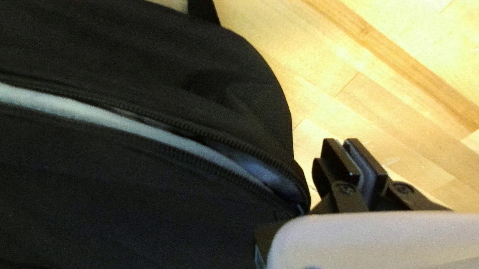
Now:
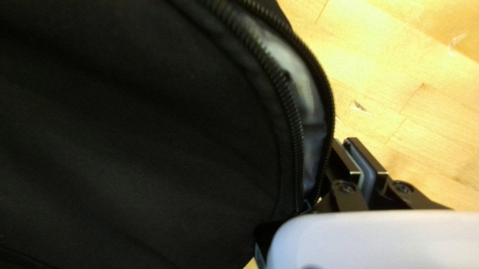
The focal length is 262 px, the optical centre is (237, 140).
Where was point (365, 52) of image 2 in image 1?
hidden
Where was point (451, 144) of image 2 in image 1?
hidden
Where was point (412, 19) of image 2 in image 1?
hidden
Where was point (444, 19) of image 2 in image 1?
[384, 149]
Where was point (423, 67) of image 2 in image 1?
hidden
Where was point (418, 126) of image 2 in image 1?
hidden
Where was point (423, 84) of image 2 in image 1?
hidden
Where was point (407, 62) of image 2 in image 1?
hidden
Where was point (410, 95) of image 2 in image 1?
hidden
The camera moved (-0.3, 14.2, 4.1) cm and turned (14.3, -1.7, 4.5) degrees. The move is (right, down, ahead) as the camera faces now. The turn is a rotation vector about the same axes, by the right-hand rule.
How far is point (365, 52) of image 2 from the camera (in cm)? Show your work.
Match in image 1: hidden, so can't triangulate
Estimated depth ~ 20.0 cm
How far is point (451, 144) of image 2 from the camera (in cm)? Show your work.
Match in image 1: hidden, so can't triangulate
Estimated depth ~ 21.7 cm
